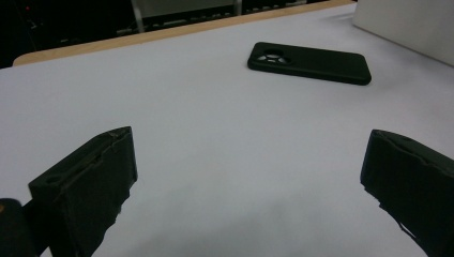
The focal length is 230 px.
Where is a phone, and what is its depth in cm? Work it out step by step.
Location: (330, 65)
Edge pixels: (251, 54), (368, 70)
Apparent span = √((368 − 251)² + (70 − 54)²) = 118 px
Real span ≈ 16.1 cm
Distance = focal length × real span ÷ apparent span = 230 × 16.1 ÷ 118 = 31.4 cm
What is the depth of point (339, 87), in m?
0.297
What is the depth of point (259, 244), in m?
0.158
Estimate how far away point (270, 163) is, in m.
0.208
